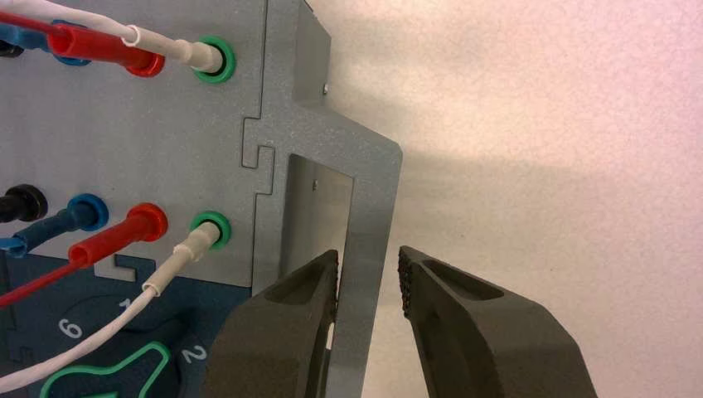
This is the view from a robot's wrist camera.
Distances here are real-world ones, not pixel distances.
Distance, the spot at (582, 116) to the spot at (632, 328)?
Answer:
Approximately 141 millimetres
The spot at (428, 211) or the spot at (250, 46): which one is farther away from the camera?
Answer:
The spot at (428, 211)
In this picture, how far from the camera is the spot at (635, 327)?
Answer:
Approximately 221 millimetres
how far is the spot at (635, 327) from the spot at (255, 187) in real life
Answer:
Approximately 250 millimetres
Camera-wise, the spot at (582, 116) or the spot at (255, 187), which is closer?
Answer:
The spot at (255, 187)
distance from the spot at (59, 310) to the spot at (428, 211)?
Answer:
Approximately 185 millimetres
